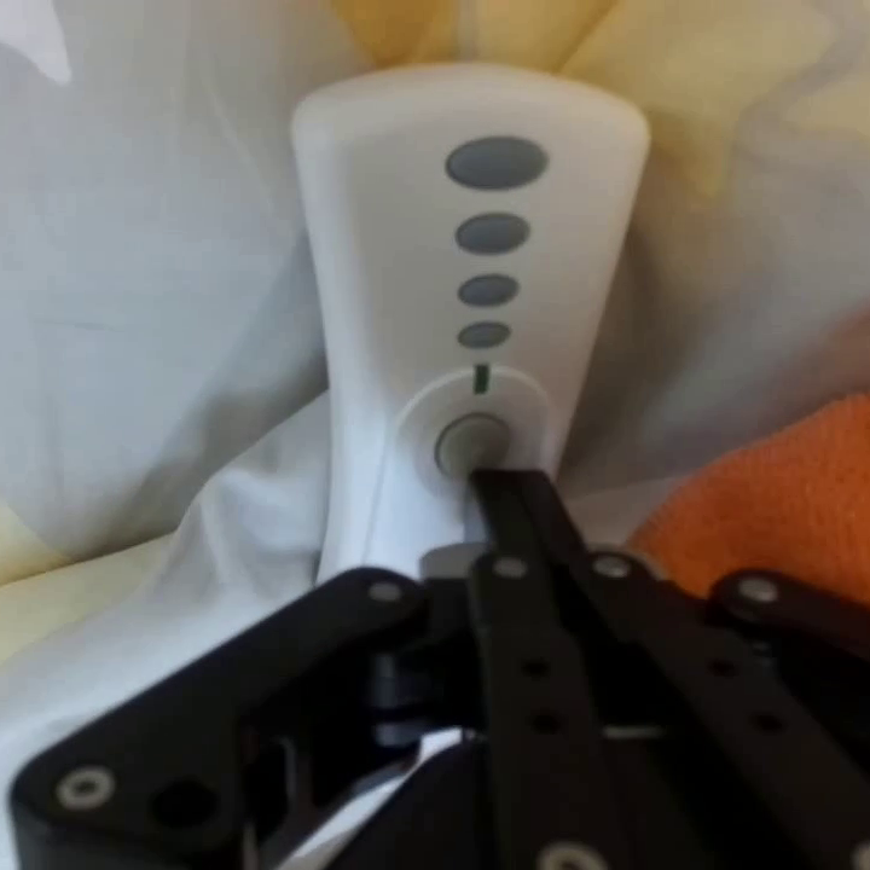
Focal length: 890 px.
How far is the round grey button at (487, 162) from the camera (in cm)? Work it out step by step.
Real span ≈ 1.6 cm
Edge pixels: (446, 162), (546, 162)
Apparent span = 546 − 446 = 100 px
Distance from the camera = focal length × real span / apparent span = 890 × 1.6 / 100 = 14.2 cm
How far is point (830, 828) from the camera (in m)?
0.072
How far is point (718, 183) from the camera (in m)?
0.156
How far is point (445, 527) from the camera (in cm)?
17.3
